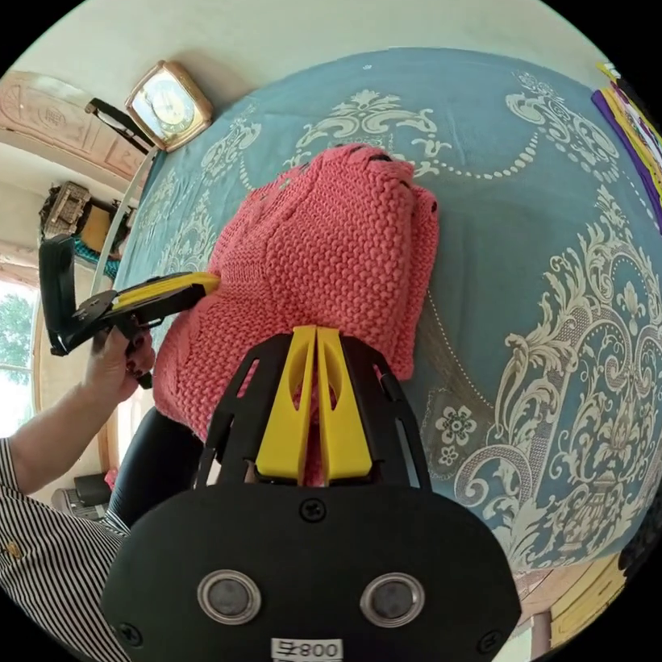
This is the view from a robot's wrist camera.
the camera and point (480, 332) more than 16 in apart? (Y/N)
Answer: N
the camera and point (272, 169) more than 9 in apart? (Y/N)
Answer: Y
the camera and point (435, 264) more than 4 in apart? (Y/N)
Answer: Y
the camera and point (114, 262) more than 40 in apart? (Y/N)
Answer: Y
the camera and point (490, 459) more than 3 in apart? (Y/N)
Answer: Y
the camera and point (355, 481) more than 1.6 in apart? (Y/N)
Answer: Y
